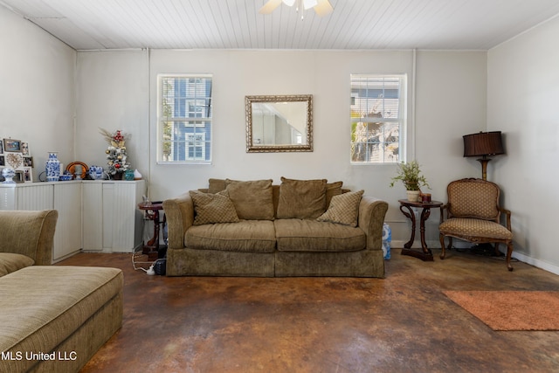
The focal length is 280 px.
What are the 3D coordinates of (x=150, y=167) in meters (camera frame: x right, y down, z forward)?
(-1.78, -0.27, 3.90)

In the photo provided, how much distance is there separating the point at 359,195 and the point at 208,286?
1.85 m

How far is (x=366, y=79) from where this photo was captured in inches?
157

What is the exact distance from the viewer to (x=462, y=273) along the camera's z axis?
117 inches

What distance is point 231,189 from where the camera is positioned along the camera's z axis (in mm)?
3459

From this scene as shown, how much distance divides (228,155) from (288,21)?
1.79 meters

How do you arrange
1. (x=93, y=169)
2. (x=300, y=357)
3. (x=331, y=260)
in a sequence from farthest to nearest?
(x=93, y=169) > (x=331, y=260) > (x=300, y=357)

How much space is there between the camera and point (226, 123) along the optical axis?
3898mm

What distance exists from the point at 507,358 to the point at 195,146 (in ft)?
12.4

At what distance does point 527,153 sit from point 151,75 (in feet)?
16.0

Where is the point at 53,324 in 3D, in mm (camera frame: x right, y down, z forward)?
(-979, 598, 1221)

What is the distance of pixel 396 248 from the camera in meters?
3.93

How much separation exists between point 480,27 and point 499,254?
2.76 meters

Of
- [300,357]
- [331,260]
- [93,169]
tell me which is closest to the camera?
[300,357]

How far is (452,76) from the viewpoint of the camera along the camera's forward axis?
393 cm

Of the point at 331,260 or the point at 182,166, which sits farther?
the point at 182,166

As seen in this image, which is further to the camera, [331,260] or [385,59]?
[385,59]

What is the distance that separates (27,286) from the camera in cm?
144

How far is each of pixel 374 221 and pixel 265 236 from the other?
1085 millimetres

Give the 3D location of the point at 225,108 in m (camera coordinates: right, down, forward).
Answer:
(-0.74, -1.08, 3.90)

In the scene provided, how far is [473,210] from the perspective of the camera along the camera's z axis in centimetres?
362

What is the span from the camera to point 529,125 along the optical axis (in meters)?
3.32
